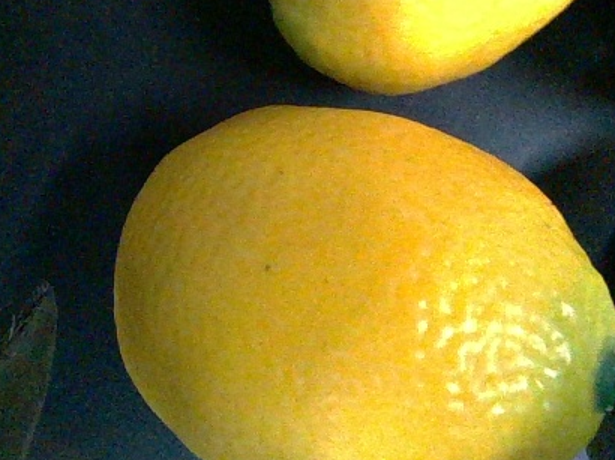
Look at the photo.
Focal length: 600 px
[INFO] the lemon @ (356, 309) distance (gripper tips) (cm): 3
